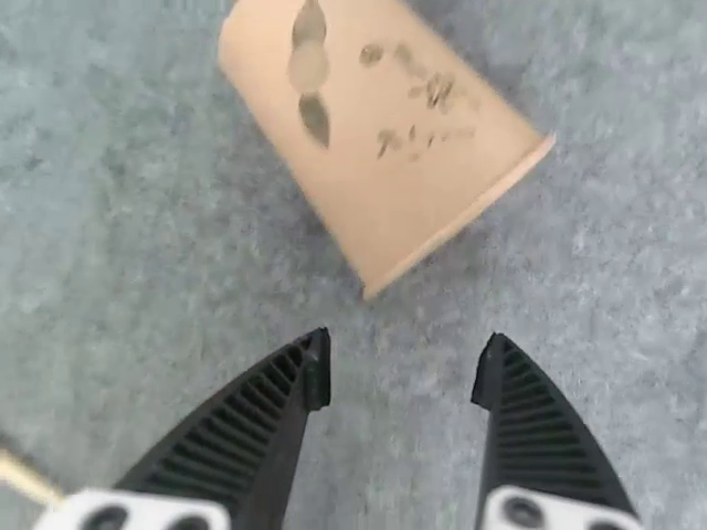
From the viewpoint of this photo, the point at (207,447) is 89 mm away.
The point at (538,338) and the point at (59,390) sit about 181 mm from each other.
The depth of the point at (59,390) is 184 mm.
